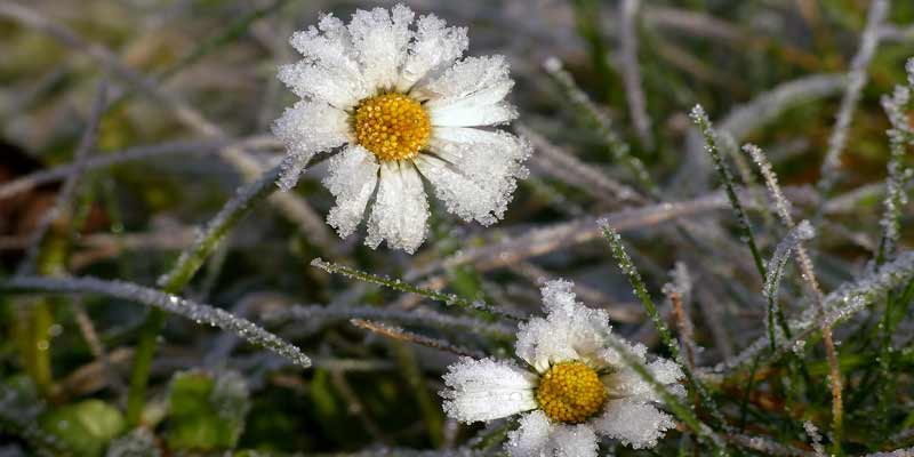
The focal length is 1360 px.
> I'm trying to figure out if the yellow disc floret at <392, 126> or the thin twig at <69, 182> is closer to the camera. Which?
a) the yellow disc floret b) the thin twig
a)
